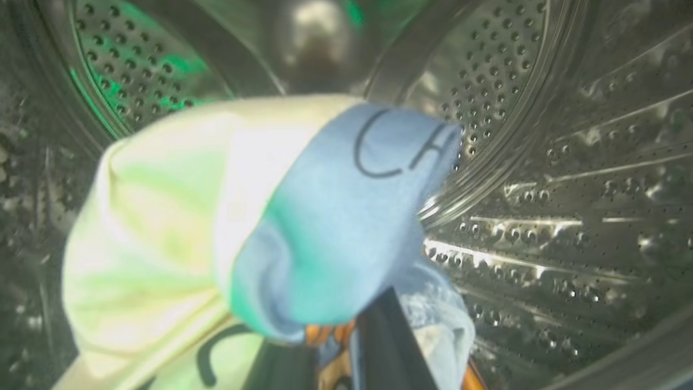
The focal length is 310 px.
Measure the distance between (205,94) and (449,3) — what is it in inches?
9.56

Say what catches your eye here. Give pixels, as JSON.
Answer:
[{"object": "clothes", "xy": [247, 224]}, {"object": "steel perforated drum", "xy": [577, 148]}]

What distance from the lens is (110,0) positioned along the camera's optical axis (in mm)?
257

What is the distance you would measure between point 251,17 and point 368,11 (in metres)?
0.101

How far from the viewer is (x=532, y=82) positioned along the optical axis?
305mm

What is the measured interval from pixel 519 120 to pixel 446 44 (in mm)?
111

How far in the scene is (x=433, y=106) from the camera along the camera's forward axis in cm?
32.5

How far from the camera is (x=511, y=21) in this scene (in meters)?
0.283

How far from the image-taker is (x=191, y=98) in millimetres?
307

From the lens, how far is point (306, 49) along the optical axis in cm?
28.0

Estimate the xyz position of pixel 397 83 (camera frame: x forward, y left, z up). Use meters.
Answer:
(0.313, -0.052, 0.111)

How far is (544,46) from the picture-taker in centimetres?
28.9

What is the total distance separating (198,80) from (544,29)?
1.076ft

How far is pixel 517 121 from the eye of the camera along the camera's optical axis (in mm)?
325

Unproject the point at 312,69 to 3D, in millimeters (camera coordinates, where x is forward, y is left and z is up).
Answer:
(290, 31, 115)
